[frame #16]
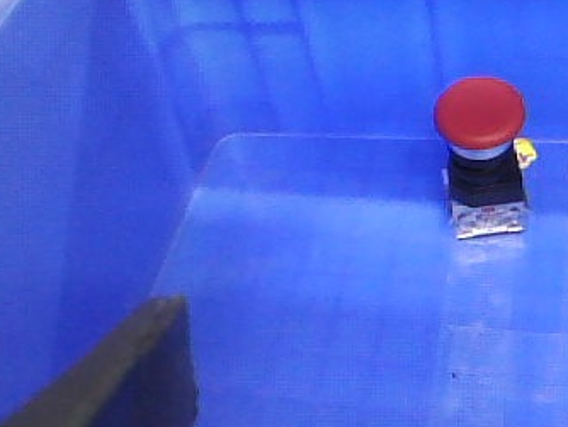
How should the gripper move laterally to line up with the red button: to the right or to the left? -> right
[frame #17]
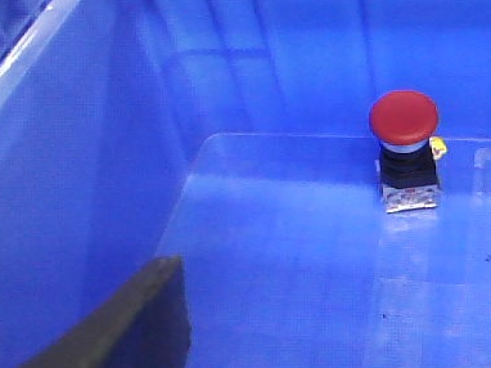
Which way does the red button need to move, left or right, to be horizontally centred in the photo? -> left
